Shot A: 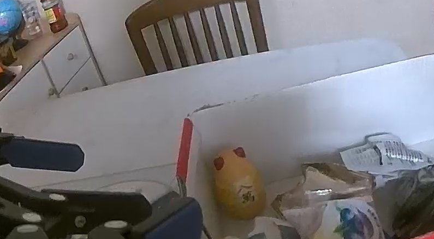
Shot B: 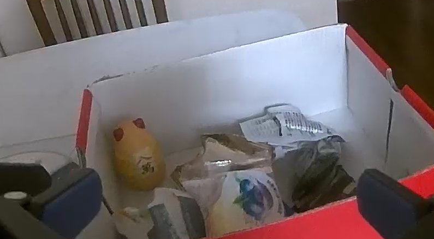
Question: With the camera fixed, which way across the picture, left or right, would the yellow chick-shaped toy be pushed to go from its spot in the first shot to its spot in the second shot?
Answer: Left.

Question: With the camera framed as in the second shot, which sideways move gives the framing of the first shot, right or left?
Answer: Left.

